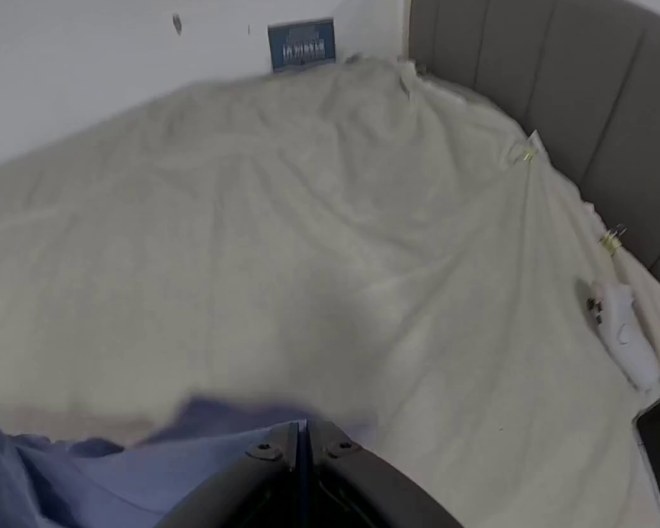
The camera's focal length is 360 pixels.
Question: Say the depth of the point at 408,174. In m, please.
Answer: 0.488m

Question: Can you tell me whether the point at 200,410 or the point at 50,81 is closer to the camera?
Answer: The point at 200,410

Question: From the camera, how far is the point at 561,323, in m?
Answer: 0.334m

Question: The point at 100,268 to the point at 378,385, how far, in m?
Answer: 0.373m

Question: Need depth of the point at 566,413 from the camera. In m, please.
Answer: 0.278m

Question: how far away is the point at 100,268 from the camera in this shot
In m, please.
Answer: 0.413m

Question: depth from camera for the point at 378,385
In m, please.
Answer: 0.311m

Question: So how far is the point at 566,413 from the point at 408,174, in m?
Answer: 0.356m

